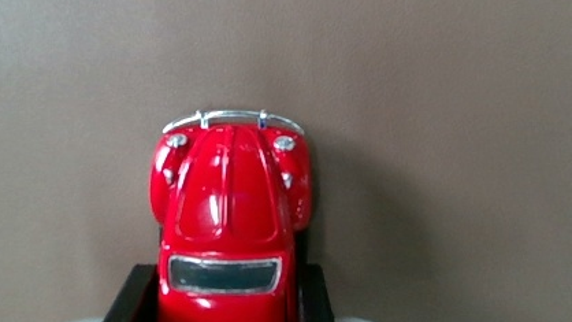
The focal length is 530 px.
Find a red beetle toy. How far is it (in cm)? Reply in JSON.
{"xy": [231, 189], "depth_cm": 12.8}
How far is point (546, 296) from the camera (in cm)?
16.8
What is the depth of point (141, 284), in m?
0.146
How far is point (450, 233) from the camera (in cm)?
16.8
